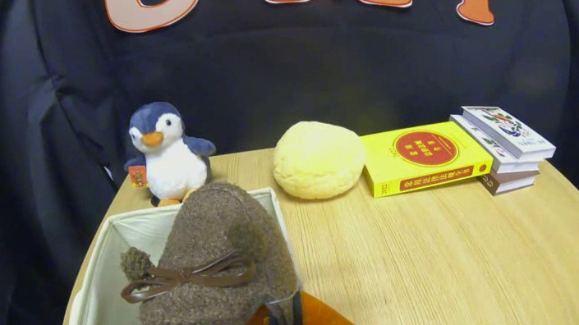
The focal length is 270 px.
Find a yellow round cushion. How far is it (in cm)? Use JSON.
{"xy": [319, 159], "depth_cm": 41.8}
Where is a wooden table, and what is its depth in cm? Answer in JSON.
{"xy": [452, 273], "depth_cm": 32.0}
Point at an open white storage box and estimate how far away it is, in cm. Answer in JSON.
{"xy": [103, 306], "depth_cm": 18.5}
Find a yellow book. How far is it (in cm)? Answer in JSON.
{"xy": [424, 158], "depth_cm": 47.3}
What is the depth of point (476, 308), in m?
0.262
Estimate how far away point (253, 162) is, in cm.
60.2
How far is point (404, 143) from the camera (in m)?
0.523
